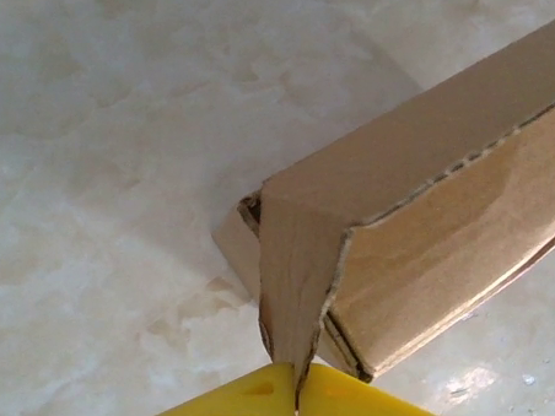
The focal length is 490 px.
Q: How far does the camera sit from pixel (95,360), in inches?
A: 9.5 in
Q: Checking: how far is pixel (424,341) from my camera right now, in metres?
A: 0.114 m
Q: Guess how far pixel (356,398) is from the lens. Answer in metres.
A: 0.076 m
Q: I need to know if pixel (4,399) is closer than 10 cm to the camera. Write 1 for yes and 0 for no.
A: 0
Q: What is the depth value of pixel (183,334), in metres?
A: 0.249 m
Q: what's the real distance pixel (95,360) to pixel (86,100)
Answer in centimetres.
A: 13.4 cm
